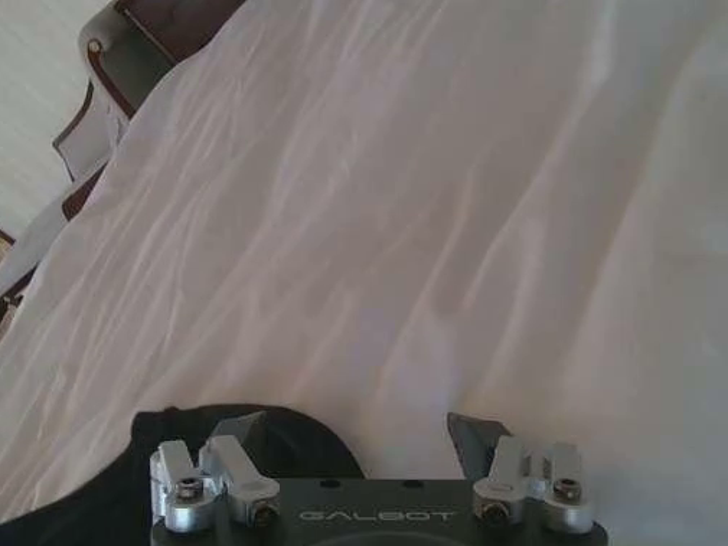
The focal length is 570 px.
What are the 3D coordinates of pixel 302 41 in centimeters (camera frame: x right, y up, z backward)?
(-8.0, 29.4, -72.6)

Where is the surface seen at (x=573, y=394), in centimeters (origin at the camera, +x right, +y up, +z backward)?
(7.1, -4.1, -19.4)

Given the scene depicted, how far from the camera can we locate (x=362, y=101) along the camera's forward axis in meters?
0.451

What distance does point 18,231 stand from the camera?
3940 mm

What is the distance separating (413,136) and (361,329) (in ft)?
0.493

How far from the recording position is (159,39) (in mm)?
2764

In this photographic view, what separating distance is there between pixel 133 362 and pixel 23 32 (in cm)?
353.3

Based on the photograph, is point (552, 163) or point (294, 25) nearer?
point (552, 163)

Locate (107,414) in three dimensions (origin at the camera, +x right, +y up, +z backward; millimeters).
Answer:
(-185, -102, -391)

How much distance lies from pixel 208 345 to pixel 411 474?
18.6 centimetres

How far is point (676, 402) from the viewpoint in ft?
0.563

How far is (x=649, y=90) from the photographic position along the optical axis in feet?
0.869

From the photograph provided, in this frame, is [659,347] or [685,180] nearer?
[659,347]

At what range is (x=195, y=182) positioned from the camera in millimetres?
614

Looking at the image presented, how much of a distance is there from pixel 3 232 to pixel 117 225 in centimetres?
392.8

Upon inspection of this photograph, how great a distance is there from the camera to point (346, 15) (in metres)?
0.655

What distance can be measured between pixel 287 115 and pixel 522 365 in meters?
0.418

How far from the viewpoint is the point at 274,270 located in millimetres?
365

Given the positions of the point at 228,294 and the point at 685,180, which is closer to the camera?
the point at 685,180

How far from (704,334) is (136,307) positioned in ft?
1.422

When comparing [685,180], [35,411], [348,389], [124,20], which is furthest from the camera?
[124,20]

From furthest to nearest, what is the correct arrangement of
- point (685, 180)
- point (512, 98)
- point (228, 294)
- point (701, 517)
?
point (228, 294), point (512, 98), point (685, 180), point (701, 517)

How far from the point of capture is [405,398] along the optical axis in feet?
0.779
